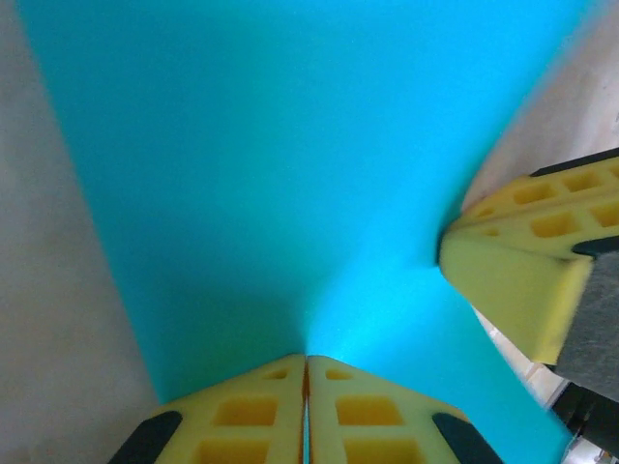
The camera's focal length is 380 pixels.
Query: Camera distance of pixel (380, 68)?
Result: It's 77 mm away.
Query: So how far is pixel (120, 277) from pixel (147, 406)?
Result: 28 mm
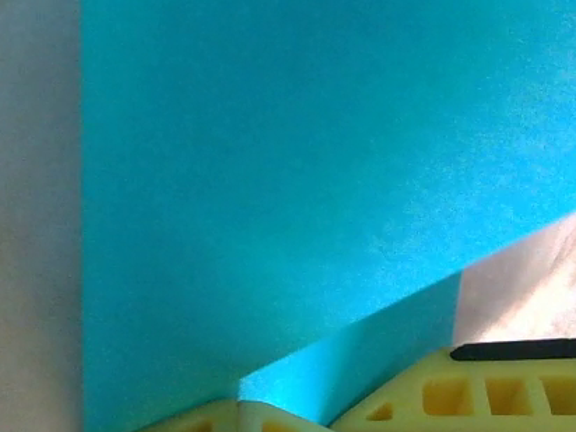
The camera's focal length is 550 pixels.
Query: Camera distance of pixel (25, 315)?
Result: It's 58 mm away.
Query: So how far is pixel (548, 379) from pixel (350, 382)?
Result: 41 mm
